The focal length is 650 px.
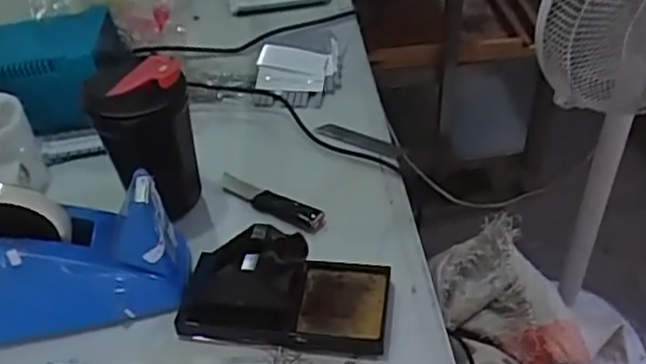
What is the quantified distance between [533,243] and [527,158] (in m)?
0.462

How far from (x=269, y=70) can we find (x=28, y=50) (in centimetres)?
26.5

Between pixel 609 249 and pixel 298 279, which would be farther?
pixel 609 249

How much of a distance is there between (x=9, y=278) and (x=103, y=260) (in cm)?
6.7

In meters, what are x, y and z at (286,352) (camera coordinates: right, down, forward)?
(-0.027, 0.128, 0.490)

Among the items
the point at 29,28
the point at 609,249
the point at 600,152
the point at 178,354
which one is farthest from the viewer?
the point at 609,249

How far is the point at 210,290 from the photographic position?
516 mm

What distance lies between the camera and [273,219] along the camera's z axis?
1.978ft

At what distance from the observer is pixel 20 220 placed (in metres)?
0.475

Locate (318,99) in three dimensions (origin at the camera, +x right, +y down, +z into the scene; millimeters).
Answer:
(-5, -95, 753)

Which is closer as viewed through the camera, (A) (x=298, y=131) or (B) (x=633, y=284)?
(A) (x=298, y=131)

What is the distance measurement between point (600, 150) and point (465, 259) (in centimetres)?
28.7

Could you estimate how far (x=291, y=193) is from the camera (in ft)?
2.123

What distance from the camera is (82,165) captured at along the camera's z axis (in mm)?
658

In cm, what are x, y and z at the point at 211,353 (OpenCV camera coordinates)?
(-8.4, 13.0, 49.4)

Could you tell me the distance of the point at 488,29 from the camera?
198.3 cm

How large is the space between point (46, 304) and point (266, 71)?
1.298ft

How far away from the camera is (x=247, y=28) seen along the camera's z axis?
0.899 meters

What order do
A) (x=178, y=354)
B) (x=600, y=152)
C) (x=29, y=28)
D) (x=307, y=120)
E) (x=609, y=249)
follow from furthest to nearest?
(x=609, y=249)
(x=600, y=152)
(x=307, y=120)
(x=29, y=28)
(x=178, y=354)

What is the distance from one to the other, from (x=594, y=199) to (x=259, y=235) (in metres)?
0.825

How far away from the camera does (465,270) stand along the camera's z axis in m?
1.009

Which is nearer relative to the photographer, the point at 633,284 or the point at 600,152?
the point at 600,152

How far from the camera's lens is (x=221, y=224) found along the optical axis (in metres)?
0.604
